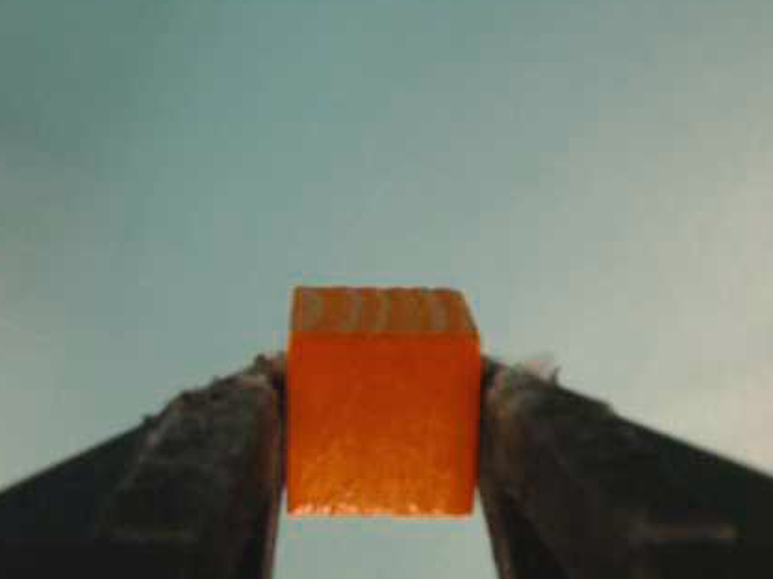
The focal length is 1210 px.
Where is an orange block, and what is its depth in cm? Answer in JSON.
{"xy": [382, 405], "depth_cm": 14.0}
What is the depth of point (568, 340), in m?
0.332
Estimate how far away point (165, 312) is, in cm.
33.8
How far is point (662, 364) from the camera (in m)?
0.331
